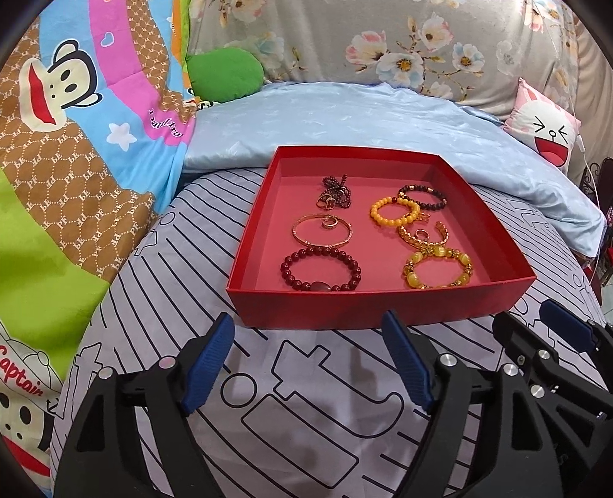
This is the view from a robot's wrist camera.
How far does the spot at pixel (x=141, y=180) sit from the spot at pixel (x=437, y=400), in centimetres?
41.6 centimetres
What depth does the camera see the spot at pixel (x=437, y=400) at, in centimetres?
5.3 centimetres
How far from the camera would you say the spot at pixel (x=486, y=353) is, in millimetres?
138 millimetres
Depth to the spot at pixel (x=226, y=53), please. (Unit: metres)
0.681 metres
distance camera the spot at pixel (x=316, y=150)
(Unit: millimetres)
306 millimetres
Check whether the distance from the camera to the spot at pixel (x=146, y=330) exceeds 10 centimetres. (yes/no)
Yes
